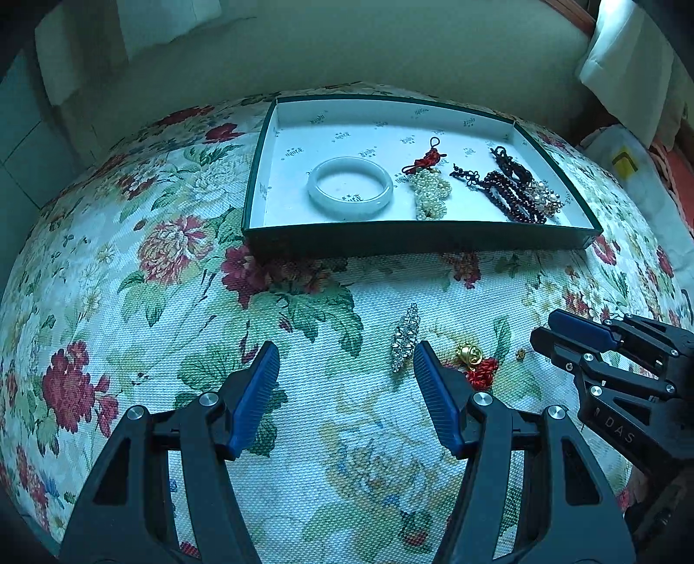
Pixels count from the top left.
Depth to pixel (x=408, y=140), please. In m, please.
0.264 metres.
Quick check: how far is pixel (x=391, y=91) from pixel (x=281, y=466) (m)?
0.494 metres.
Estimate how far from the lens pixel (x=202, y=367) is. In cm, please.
13.5 centimetres.
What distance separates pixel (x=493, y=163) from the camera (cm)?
26.0 centimetres.
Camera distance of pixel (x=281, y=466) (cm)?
11.1 centimetres.
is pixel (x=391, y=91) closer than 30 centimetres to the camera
No.
